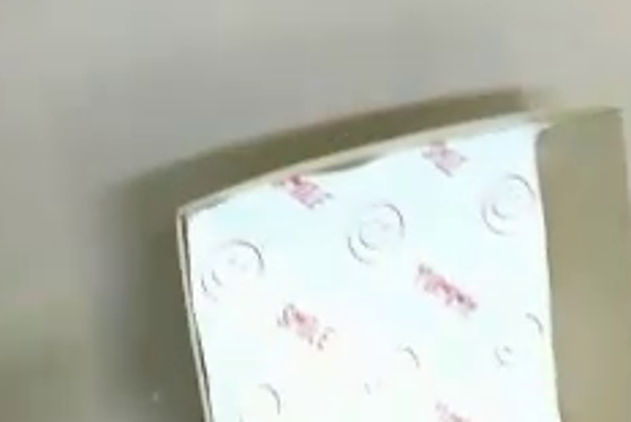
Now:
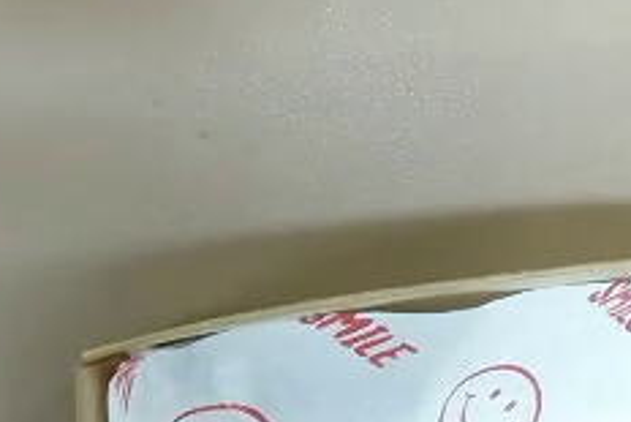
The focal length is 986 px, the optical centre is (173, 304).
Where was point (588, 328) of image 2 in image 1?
[425, 175]
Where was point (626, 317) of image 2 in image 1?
[446, 166]
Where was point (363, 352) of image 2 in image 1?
[304, 201]
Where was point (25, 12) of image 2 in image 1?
[99, 33]
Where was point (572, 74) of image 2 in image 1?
[397, 34]
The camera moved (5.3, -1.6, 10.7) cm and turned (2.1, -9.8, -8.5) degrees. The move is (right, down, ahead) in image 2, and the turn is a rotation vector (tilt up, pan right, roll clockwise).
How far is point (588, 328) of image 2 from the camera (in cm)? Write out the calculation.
In image 1: (425, 175)
Lens distortion: too large to triangulate
Estimated depth ≈ 15.4 cm
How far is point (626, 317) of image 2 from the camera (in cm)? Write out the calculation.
In image 1: (446, 166)
Lens distortion: too large to triangulate
Estimated depth ≈ 15.4 cm
